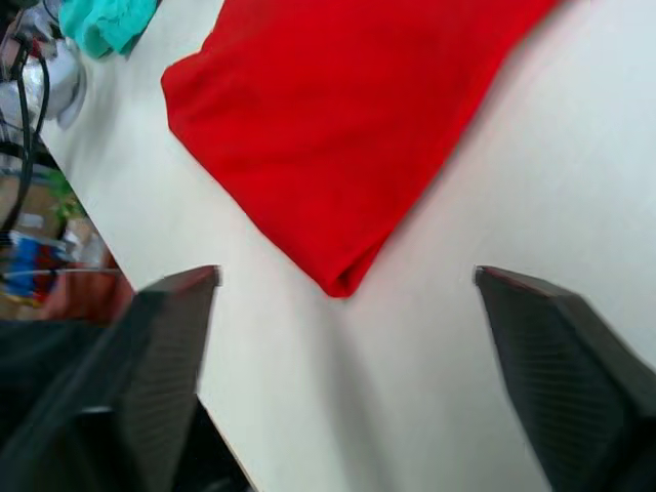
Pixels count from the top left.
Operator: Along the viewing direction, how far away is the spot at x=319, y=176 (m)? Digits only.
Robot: 0.174
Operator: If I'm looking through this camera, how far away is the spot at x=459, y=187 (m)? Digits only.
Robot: 0.140
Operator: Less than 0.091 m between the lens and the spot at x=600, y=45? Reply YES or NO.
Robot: NO.
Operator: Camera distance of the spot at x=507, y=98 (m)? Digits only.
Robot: 0.134
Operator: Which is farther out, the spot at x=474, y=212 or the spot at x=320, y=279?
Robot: spot at x=320, y=279
